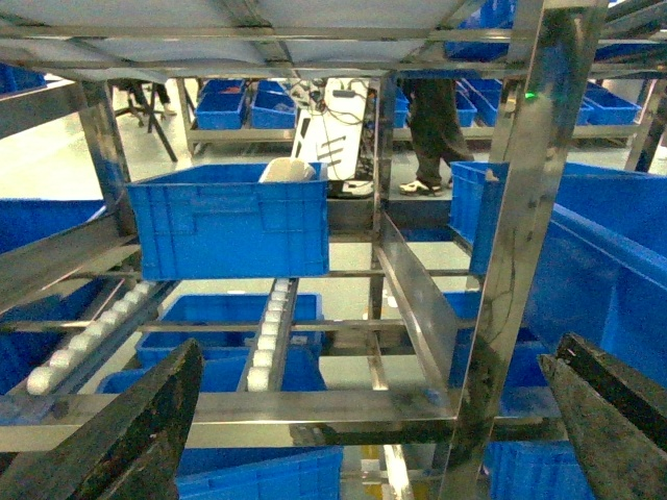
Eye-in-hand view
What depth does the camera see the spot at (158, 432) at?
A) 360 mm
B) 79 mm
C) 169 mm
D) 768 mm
B

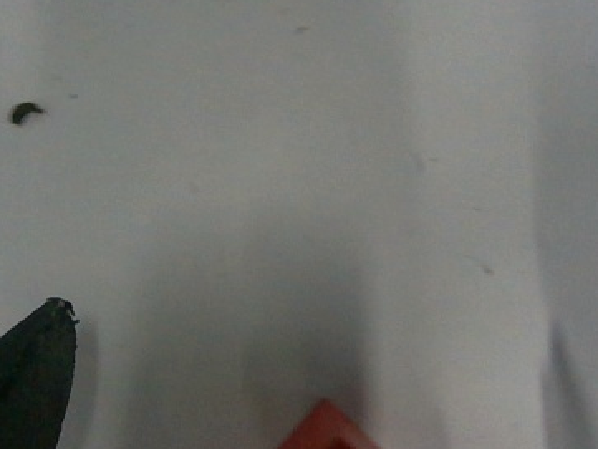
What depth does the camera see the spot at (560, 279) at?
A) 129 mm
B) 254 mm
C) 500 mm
A

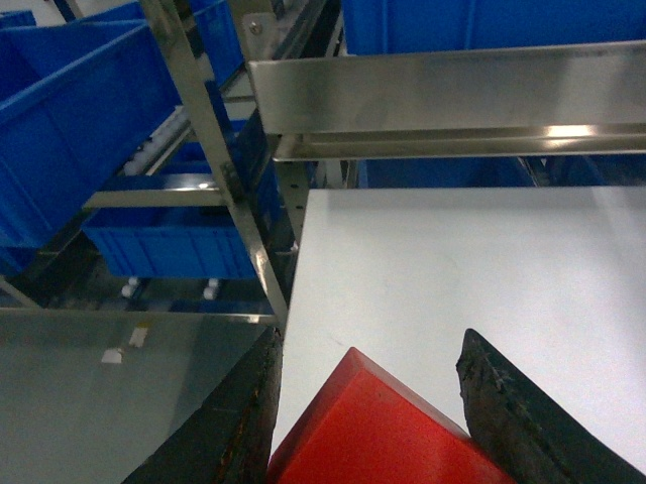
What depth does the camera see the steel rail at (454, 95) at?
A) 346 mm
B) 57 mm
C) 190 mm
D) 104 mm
A

